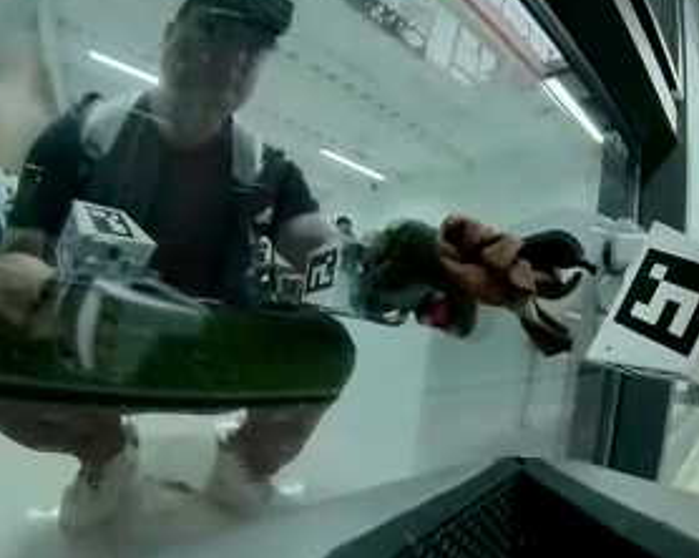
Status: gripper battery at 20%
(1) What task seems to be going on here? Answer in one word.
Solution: Wiping
(2) Say how much deeper the spot at (579, 441) sits than the spot at (647, 302). I need it in inches. Use a full sentence.
Solution: The additional distance from the camera to the spot at (579, 441), beyond the spot at (647, 302), is 15.5 inches.
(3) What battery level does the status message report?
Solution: The gripper battery is at 20%.
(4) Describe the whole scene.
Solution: A reflective glass panel fills most of the view, with a crumpled brown and dark cloth against it near a white block bearing a black square marker. The glass reflects a person in a cap and dark shirt crouching down, along with ceiling lights. A dark, mesh-like object is at the bottom of the picture.
(5) For this image, determine the depth of the spot at (290, 111). I need it in inches. Use a full sentence.
Solution: Along the camera's viewing axis, the spot at (290, 111) is 12.9 inches out.
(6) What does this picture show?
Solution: A bunched brownish cloth is pressed against a glass surface that reflects a crouching person holding a gripper device.
(7) Is the spot at (599, 157) in front of the cloth seen at (478, 260), as seen from the camera?
Solution: No
